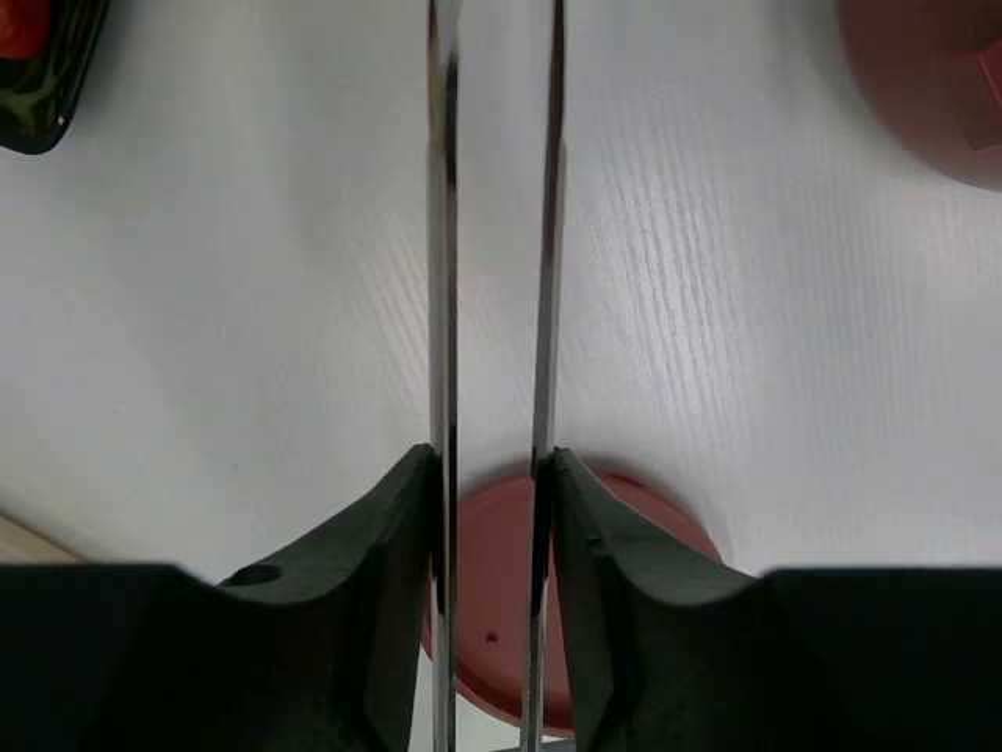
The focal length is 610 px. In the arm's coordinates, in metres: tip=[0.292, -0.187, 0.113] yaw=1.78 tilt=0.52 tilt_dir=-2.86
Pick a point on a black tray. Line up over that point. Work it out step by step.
Black tray: at (39, 86)
Going straight down, the gripper lands at: (509, 344)
Error right in the image ≈ -0.160 m
Error up in the image ≈ 0.091 m
Image right, in the arm's axes = (cos(yaw), sin(yaw)) = (cos(1.78), sin(1.78)) = (-0.208, 0.978)
Image up, in the arm's axes = (-sin(yaw), cos(yaw)) = (-0.978, -0.208)
Move = error right * image right + error up * image up = -0.160 * (-0.208, 0.978) + 0.091 * (-0.978, -0.208) = (-0.056, -0.175) m
Target = tip + move = (0.292, -0.187) + (-0.056, -0.175) = (0.236, -0.362) m
Length of the move = sqrt((-0.056)^2 + (-0.175)^2) = 0.184 m
Lined up to begin with (within 0.02 m)? 0.184 >= 0.02, so no
